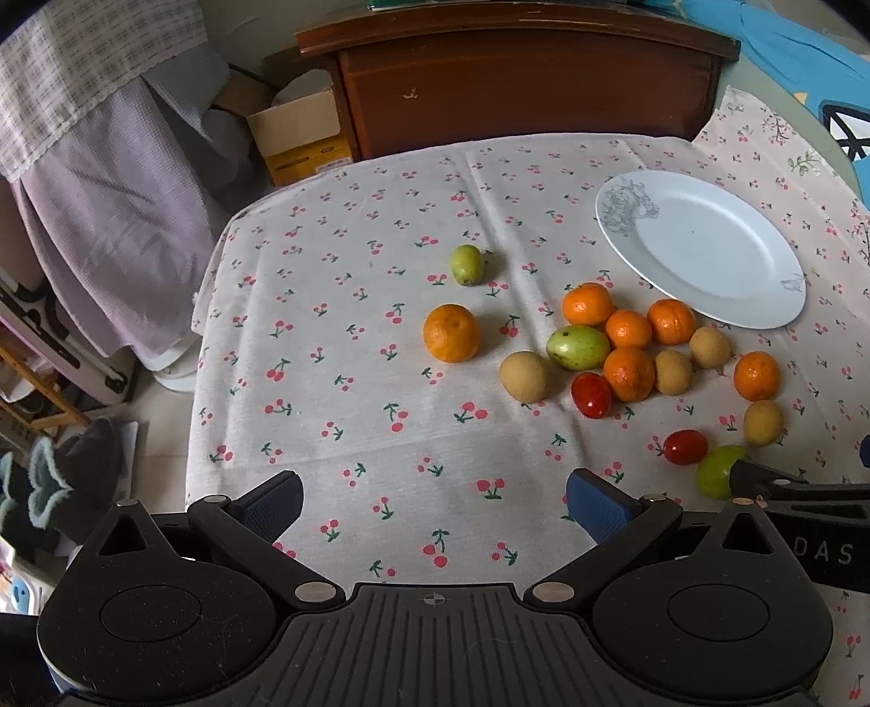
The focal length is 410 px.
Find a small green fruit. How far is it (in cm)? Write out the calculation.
Pixel: (466, 261)
Edge pixels: (449, 264), (484, 264)
Size in the image = 484 - 449 = 35 px
Actual size ~ 2.4 cm
Depth = focal length * actual size / size in the image = 410 * 2.4 / 35 = 28.1 cm
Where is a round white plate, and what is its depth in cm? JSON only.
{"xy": [693, 239], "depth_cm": 28.9}
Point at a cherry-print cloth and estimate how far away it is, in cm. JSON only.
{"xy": [430, 477], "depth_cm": 21.1}
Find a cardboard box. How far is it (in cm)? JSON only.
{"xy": [300, 141], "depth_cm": 47.6}
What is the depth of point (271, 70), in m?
0.578
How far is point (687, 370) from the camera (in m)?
0.205
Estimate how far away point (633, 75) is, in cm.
32.6
